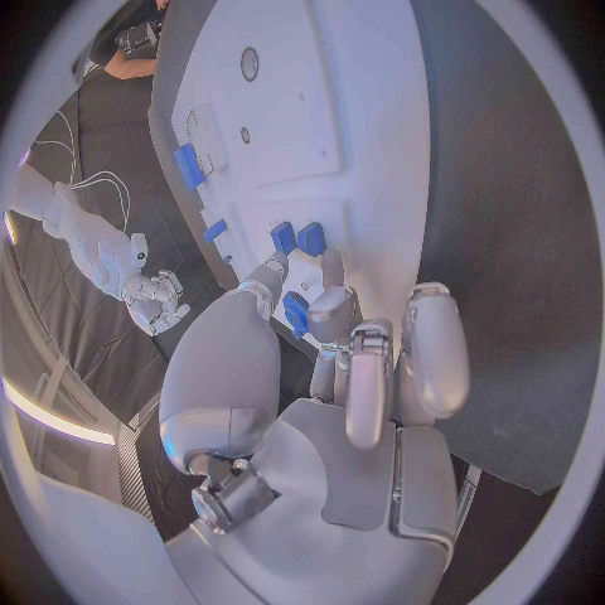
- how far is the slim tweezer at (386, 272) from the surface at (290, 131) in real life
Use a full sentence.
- I can't find the slim tweezer in this picture.
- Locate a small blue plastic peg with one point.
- (298, 311)
